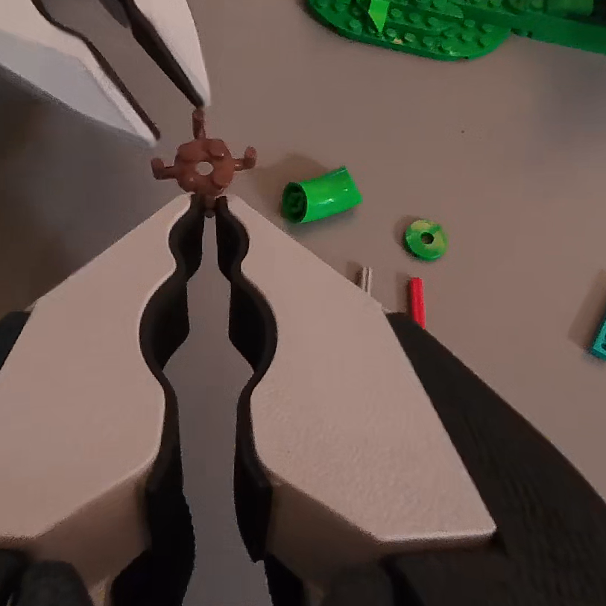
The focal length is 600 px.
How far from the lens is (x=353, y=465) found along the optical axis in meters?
0.076

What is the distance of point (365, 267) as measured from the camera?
0.726 ft

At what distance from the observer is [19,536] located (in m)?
0.062

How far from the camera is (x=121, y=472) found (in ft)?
0.230

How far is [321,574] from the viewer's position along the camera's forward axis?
0.246ft
